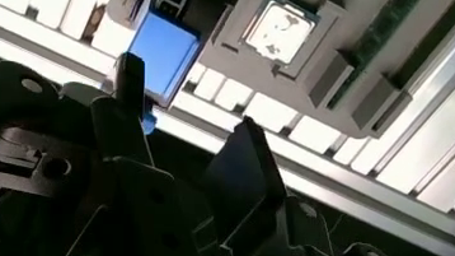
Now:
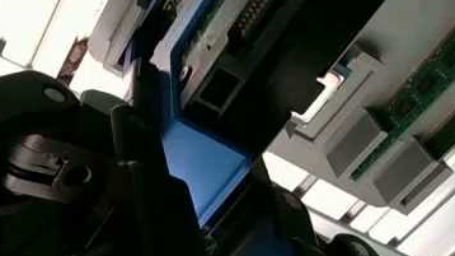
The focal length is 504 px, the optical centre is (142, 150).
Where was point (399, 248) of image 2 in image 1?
[378, 179]
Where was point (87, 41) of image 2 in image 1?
[104, 7]
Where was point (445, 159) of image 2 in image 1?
[407, 90]
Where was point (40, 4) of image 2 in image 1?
out of view
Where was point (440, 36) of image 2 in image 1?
out of view
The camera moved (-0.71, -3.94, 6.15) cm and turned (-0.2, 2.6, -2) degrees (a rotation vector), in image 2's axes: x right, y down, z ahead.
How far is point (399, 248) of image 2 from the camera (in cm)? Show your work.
Match in image 1: (378, 179)
Lens distortion: small
Corrected for the turn = (378, 179) rotated by (0.2, -2.6, 2) degrees = (350, 184)
Shift in y = 184 - 248 = -64 px
Pixels from centre = 184 - 150 = 34 px
Depth = (focal length × move down - pixels from centre × move ahead) / shift = (504 × (-3.94) - 34 × 6.15) / (-64) = (-1985.76 - 209.1) / (-64) = -2194.86 / (-64) = 34.3 cm
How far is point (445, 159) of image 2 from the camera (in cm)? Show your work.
Match in image 1: (407, 90)
Lens distortion: small
Corrected for the turn = (407, 90) rotated by (0.2, -2.6, 2) degrees = (380, 98)
Shift in x = 380 - 445 = -65 px
Pixels from centre = 380 - 142 = 238 px
Depth = (focal length × move right - pixels from centre × move ahead) / shift = (504 × (-0.71) - 238 × 6.15) / (-65) = (-357.84 - 1463.7) / (-65) = -1821.54 / (-65) = 28.0 cm
